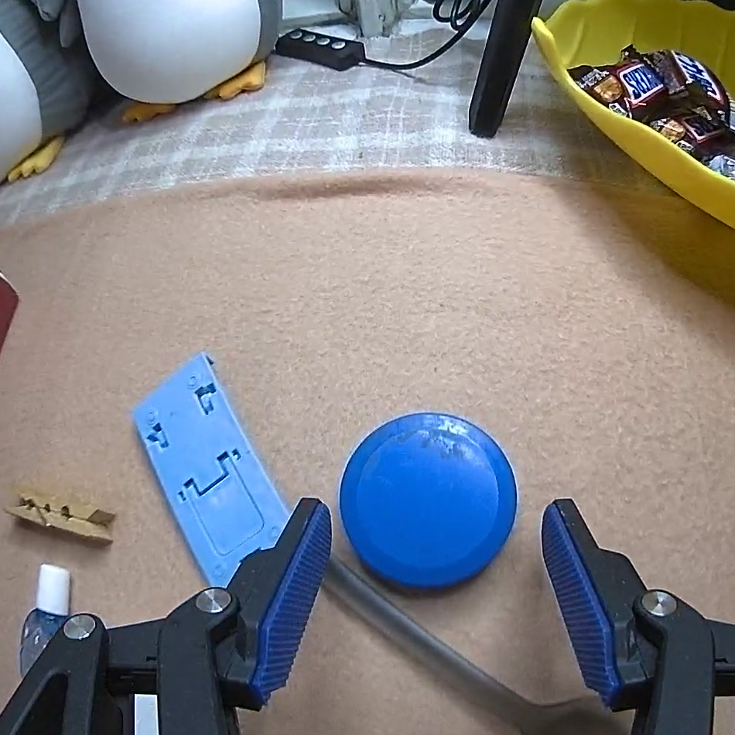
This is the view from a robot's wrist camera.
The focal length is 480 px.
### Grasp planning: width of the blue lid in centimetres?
about 4.9 cm

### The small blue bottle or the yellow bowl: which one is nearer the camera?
the small blue bottle

